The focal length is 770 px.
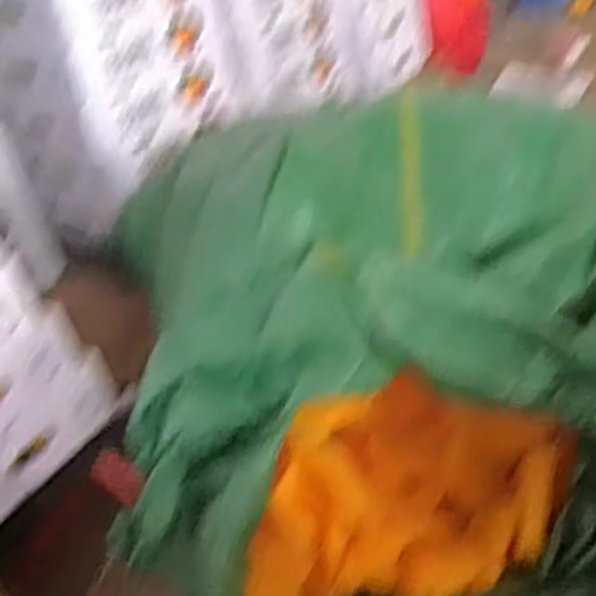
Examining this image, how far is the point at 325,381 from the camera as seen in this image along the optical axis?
717 millimetres

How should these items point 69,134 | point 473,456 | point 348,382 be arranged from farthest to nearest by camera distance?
point 69,134 > point 473,456 > point 348,382

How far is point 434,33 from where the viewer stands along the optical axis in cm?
218.5

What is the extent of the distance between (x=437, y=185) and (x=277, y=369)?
0.982ft

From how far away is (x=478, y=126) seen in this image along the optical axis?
0.958 meters

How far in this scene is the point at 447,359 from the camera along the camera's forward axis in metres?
0.740

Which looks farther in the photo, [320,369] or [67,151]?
[67,151]

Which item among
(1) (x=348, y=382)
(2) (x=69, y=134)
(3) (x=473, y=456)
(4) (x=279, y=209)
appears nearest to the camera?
(1) (x=348, y=382)

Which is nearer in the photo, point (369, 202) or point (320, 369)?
point (320, 369)

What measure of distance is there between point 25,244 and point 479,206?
84.1 cm

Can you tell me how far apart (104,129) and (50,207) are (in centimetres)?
18.9

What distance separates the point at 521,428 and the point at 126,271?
836 mm

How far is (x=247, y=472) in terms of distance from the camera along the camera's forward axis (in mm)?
749

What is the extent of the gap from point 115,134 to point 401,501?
0.848 metres

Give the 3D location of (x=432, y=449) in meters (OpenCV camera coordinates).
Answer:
(0.165, 0.186, 0.913)

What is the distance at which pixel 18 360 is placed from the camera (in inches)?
37.03

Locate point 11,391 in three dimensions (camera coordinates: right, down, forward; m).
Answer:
(-0.332, 0.113, 0.946)

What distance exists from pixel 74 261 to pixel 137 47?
1.277 ft

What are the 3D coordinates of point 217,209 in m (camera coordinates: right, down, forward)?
(-0.088, -0.097, 0.902)

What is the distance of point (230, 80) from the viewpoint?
64.45 inches

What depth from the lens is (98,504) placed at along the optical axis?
3.231 feet

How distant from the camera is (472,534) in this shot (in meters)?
0.865

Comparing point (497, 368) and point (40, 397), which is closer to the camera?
point (497, 368)
